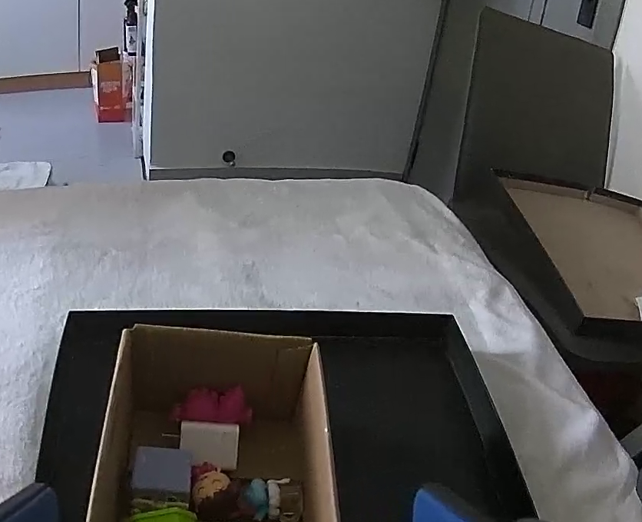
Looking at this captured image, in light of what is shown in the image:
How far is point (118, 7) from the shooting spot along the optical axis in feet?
8.01

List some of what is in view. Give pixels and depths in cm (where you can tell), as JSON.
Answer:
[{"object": "cardboard-lined lid", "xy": [575, 254], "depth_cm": 84.6}, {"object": "pink toy", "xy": [212, 404], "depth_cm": 43.3}, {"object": "black tray", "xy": [398, 410], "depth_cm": 52.3}, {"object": "lavender block", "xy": [162, 471], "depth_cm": 36.7}, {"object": "white block", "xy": [212, 443], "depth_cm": 40.5}, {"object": "open cardboard box", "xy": [122, 456]}]

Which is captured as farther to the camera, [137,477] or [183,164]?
[183,164]

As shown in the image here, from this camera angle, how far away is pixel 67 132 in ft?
6.91

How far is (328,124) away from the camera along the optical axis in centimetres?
185.4

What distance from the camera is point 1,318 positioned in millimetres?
543

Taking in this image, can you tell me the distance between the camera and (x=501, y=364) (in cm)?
60.5

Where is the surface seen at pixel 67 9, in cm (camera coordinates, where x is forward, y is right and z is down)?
(236.8, -115.4, -126.2)

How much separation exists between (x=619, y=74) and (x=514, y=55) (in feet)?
0.99

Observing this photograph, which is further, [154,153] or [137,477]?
[154,153]

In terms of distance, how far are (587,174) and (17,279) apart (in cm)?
107.7

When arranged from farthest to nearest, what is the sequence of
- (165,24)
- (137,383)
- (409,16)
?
(409,16)
(165,24)
(137,383)

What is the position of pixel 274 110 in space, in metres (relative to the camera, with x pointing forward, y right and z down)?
(1.771, -0.136, -0.482)

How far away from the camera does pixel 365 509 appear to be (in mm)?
426

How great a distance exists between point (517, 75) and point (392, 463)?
2.635ft

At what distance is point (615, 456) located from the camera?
1.674 ft

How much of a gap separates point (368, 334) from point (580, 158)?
0.77m

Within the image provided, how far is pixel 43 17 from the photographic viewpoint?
7.707 ft
